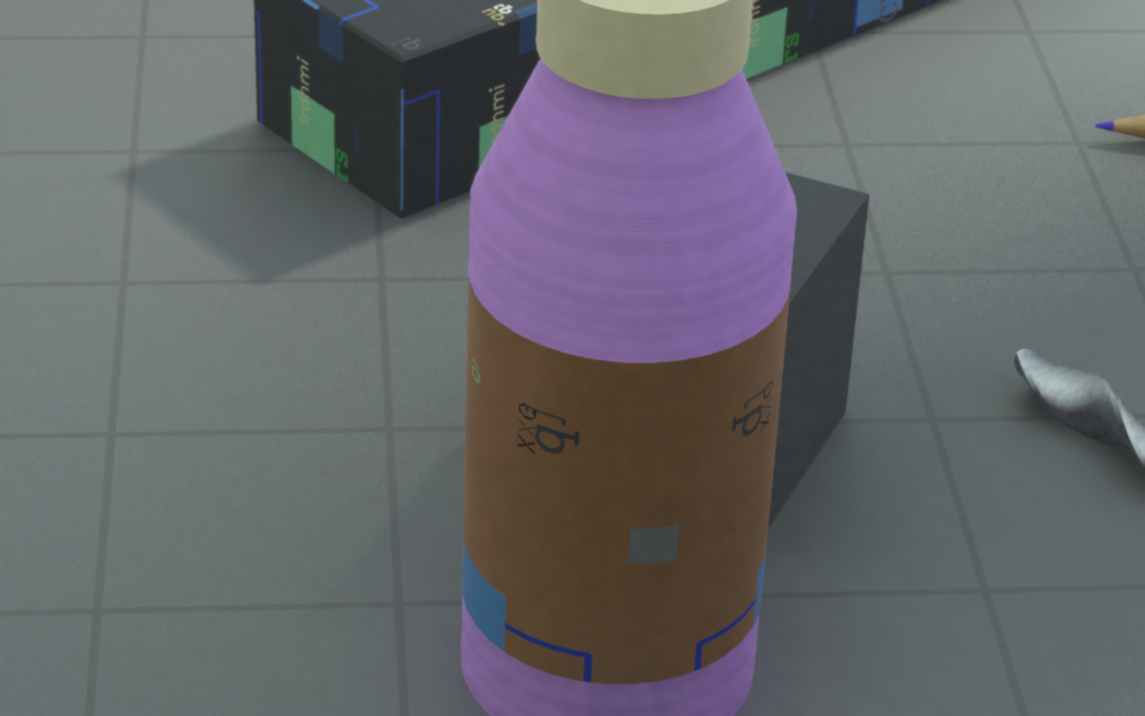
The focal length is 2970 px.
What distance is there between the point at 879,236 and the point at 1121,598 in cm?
11.7

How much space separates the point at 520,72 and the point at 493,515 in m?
0.17

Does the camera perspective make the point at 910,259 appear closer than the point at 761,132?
No

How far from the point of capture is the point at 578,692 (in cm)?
45.6

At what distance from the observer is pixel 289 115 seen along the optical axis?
0.61 m

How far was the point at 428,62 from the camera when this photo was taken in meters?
0.57

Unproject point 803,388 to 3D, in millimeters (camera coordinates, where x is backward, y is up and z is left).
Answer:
(-509, -5, -40)

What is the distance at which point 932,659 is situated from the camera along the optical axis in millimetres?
485

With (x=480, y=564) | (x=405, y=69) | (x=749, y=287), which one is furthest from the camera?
(x=405, y=69)

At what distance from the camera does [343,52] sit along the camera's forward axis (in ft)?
1.92

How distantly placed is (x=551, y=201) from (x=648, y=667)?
0.08 m

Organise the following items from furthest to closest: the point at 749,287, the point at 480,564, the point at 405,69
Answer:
the point at 405,69
the point at 480,564
the point at 749,287

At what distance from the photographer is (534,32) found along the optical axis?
0.59m

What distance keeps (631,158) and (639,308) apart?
0.070 feet

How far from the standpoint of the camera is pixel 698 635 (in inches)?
17.85

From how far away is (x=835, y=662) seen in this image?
48.4cm

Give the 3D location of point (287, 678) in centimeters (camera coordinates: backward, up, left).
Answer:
(-47.5, -5.1, 4.6)

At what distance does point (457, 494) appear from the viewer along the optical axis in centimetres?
51.7

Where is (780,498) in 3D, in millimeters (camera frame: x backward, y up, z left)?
(-515, -24, -36)

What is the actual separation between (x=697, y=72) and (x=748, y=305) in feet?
0.12

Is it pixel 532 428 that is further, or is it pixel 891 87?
pixel 891 87

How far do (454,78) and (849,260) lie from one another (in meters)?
0.10

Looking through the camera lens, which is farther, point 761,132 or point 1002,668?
point 1002,668
